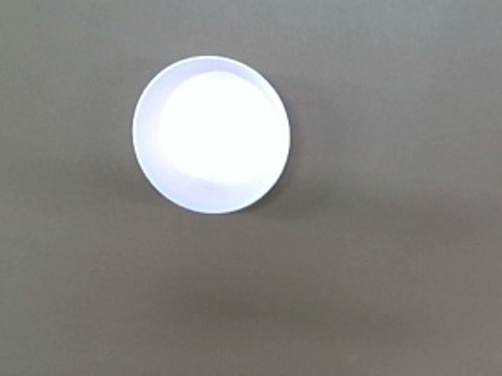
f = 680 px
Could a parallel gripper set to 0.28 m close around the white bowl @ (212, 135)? yes
